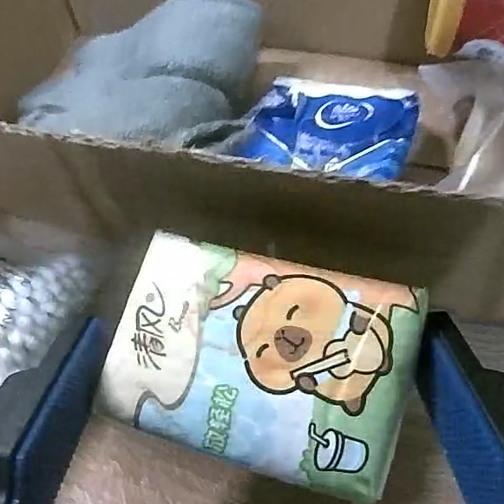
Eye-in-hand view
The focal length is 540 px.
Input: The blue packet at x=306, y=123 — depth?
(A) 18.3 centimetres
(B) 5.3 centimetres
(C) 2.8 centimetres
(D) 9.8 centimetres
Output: (A) 18.3 centimetres
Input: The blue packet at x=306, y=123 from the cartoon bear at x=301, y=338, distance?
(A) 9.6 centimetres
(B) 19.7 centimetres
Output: (A) 9.6 centimetres
